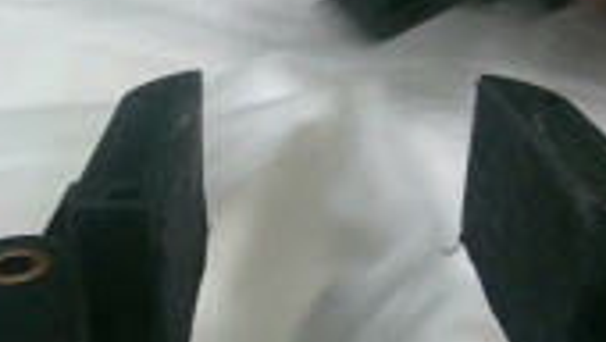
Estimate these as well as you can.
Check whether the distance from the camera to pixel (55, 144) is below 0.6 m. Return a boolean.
true
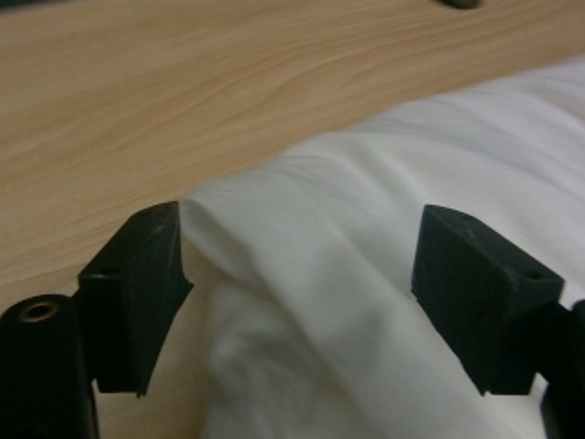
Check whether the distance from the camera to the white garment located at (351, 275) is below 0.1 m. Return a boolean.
false
